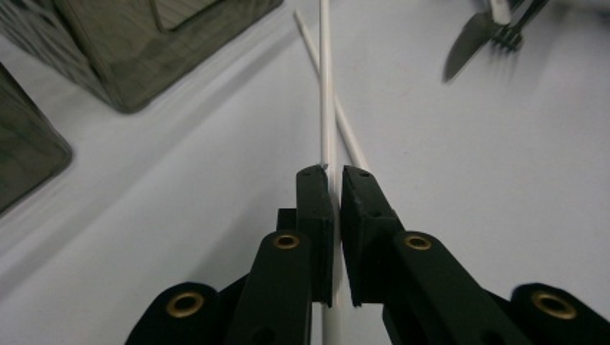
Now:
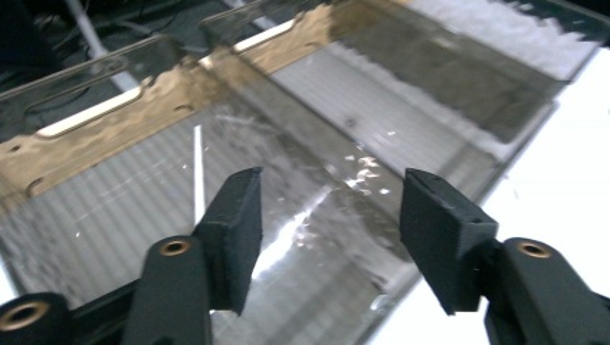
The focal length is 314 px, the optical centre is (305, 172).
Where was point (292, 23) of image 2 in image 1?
out of view
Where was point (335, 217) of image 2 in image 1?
out of view
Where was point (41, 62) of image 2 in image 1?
out of view
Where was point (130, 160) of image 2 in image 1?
out of view
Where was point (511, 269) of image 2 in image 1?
on the gripper
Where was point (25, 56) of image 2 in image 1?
out of view
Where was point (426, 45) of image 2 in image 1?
out of view
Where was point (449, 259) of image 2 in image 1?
on the gripper
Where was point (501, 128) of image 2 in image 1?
out of view
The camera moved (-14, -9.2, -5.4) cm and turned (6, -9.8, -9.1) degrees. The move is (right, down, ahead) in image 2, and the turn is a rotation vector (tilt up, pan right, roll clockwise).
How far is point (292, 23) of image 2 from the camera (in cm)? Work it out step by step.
In image 1: out of view, so can't triangulate
Depth: about 34.7 cm
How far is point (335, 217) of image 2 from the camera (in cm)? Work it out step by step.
In image 1: out of view, so can't triangulate
Depth: about 22.9 cm
